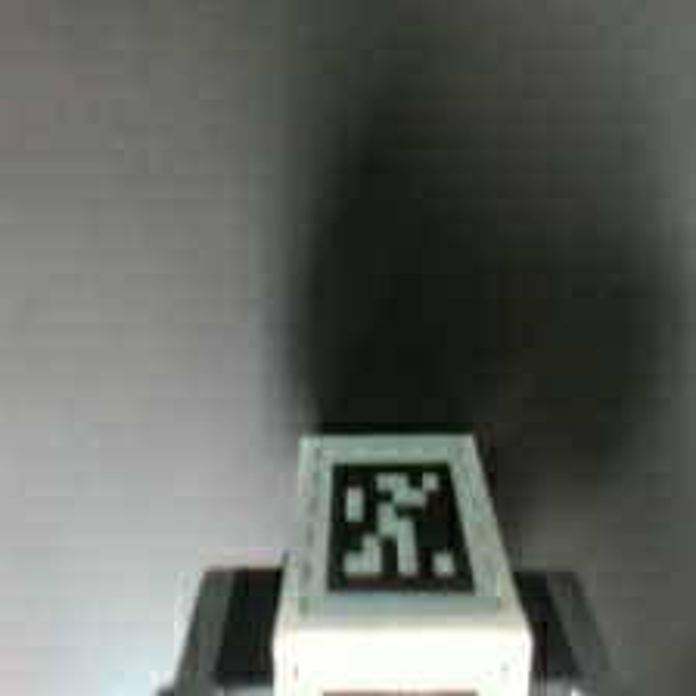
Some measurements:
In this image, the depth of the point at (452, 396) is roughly 8.8 cm.
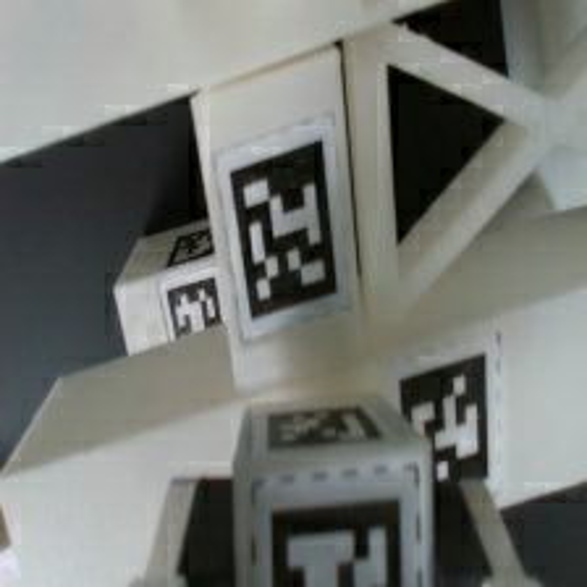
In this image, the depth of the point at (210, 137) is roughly 9.2 cm.
